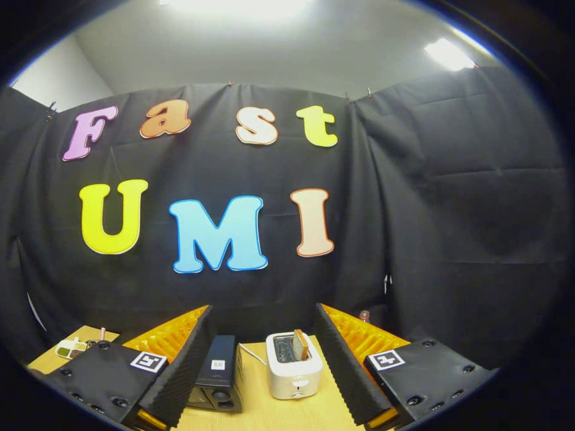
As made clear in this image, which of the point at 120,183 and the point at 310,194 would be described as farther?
the point at 310,194

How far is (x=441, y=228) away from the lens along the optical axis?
64.4 cm

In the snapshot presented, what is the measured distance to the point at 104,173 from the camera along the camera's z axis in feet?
1.796

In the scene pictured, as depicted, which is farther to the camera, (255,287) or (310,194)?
(310,194)

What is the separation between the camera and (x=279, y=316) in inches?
29.33

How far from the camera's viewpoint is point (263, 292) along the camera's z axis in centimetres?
74.2

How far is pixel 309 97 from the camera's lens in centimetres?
100.0

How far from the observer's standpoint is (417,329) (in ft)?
1.953

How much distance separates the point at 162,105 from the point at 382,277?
1340 mm

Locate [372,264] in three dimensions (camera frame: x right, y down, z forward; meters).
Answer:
(0.387, 0.247, 0.851)

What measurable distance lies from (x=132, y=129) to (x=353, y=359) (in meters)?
1.003

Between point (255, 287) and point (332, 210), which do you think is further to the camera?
point (332, 210)

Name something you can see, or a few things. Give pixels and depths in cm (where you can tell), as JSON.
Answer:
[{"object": "white pop-up toaster", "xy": [292, 365], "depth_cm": 34.8}, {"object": "dark toaster oven", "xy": [219, 373], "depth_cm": 27.0}, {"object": "wooden bench", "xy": [262, 425]}]

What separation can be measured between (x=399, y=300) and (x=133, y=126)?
1416mm

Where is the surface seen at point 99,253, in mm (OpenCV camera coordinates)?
(-691, 156, 509)

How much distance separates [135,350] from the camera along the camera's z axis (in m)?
0.054

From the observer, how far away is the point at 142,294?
56.4 cm

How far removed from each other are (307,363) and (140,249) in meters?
0.675
